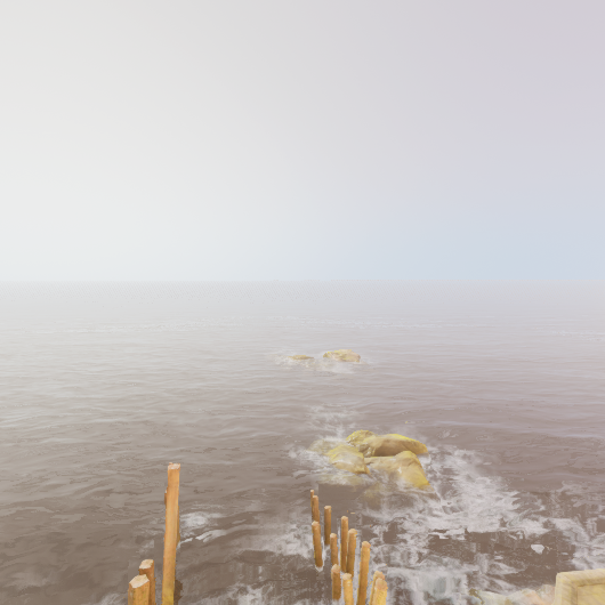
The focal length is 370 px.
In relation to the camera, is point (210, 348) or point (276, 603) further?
point (210, 348)

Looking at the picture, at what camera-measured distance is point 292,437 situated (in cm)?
2638

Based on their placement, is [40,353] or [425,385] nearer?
[425,385]

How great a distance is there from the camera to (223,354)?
53.7 m

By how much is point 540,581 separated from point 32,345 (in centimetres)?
7034

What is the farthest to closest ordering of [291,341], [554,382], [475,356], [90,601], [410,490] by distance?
[291,341], [475,356], [554,382], [410,490], [90,601]

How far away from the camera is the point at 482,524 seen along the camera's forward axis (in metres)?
17.7

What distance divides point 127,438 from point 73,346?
41.8 metres

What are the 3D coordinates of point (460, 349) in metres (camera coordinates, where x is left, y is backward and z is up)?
(-24.45, -58.33, -7.38)

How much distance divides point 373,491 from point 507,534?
229 inches

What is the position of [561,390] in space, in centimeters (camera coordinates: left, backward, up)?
(-2555, -3781, -877)

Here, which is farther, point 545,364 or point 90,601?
point 545,364

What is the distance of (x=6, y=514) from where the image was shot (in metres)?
17.6

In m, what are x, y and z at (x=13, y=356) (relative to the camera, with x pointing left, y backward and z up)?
(41.25, -51.23, -7.79)

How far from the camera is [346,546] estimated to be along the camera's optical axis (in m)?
13.5

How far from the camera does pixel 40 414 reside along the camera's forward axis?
29.9 metres

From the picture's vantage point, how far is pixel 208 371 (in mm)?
44055

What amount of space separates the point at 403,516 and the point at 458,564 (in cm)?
300

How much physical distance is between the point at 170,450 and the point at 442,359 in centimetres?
3920

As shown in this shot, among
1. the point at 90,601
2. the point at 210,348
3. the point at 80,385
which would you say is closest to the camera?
the point at 90,601

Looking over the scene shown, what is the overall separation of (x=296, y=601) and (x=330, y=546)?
2.30 meters

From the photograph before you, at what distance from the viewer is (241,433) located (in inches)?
1063

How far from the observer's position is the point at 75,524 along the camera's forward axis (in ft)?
56.0
